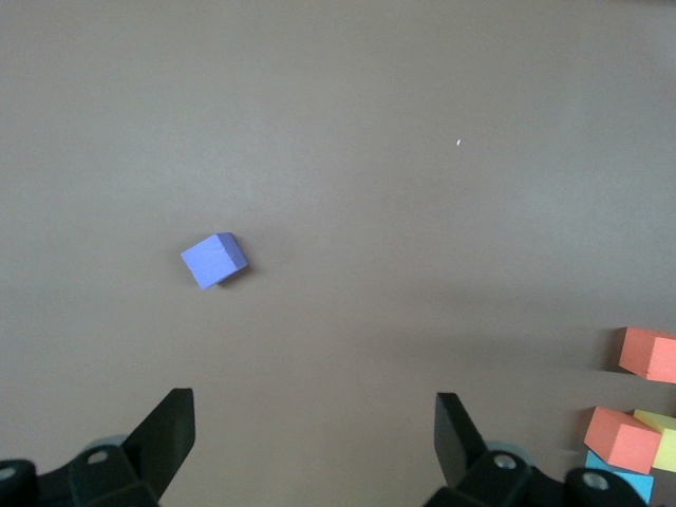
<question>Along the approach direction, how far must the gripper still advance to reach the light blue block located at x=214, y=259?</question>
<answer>Something like 41.2 centimetres.</answer>
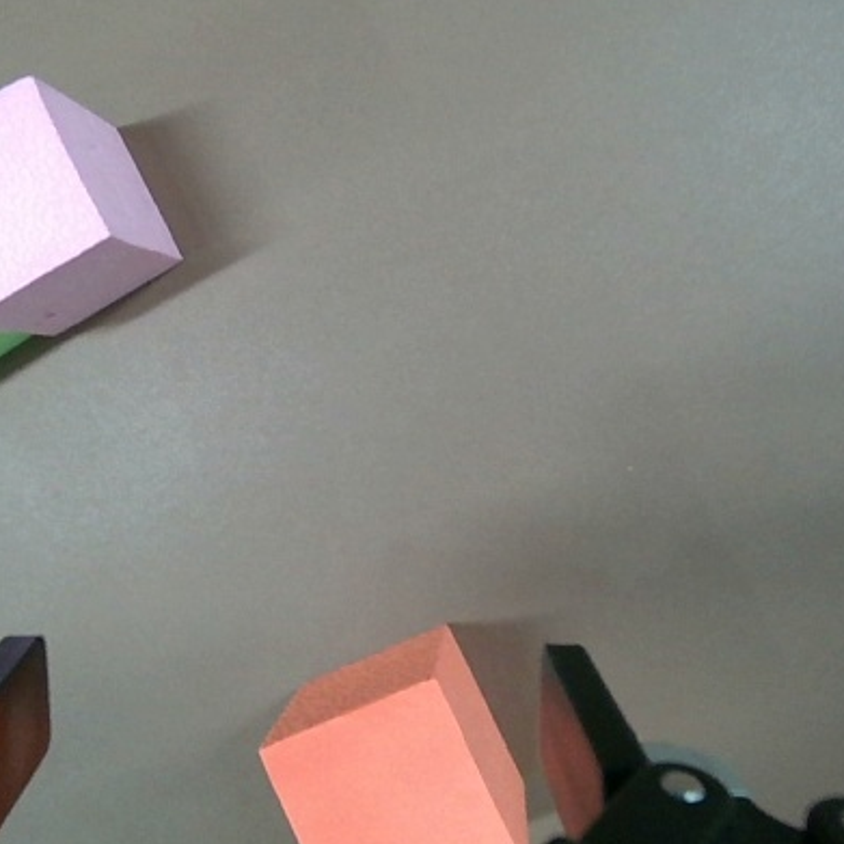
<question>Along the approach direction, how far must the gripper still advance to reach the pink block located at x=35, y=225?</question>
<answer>Something like 10.5 centimetres.</answer>
